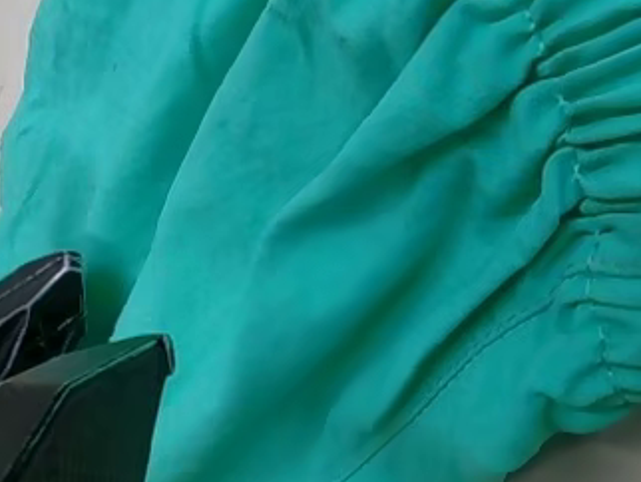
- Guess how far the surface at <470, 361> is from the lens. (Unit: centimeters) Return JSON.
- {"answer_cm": 10.7}
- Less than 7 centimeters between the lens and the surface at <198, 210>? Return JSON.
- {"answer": false}
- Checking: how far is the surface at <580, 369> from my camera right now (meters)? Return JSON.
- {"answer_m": 0.087}
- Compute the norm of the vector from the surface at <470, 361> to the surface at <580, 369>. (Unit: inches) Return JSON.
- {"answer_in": 0.8}
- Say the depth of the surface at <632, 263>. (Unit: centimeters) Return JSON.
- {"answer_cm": 8.1}
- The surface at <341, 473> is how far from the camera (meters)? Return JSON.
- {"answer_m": 0.139}
